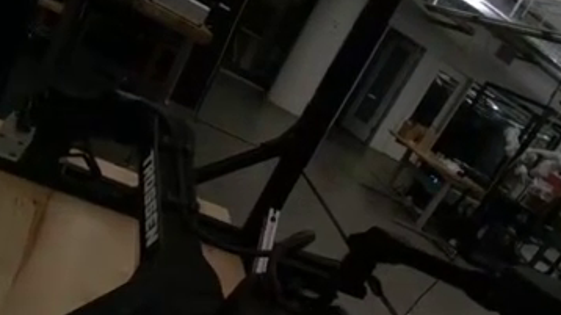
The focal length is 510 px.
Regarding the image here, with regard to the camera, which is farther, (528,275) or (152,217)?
(152,217)

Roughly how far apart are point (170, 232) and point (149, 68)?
3193 mm

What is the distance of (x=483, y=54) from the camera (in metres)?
5.152

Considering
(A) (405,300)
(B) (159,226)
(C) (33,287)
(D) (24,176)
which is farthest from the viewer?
(A) (405,300)

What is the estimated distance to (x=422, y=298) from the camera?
3391mm

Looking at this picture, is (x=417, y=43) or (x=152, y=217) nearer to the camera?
(x=152, y=217)

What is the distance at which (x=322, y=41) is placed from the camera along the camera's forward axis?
206.91 inches

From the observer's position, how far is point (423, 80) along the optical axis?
5.178m

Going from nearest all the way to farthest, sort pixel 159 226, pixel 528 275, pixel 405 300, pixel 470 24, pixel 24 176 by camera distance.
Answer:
pixel 528 275
pixel 159 226
pixel 24 176
pixel 405 300
pixel 470 24

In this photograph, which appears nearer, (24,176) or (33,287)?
(33,287)

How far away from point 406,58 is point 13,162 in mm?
4788

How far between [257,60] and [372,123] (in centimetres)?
133.6

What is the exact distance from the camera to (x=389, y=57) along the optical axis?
5.234 m

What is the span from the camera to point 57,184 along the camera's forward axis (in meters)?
0.801

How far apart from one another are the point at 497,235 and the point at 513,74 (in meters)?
1.699

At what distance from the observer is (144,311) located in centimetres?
8.8

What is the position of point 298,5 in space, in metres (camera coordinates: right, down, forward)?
(0.184, -1.506, 5.209)

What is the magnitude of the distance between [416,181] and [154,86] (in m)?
2.736

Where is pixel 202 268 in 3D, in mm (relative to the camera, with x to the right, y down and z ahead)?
(-63, 91, 408)

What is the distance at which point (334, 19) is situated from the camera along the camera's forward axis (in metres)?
5.213

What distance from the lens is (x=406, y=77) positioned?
513.3 centimetres

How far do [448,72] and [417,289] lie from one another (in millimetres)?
2537

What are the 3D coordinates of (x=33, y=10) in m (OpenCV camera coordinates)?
(-0.665, -0.394, 1.417)
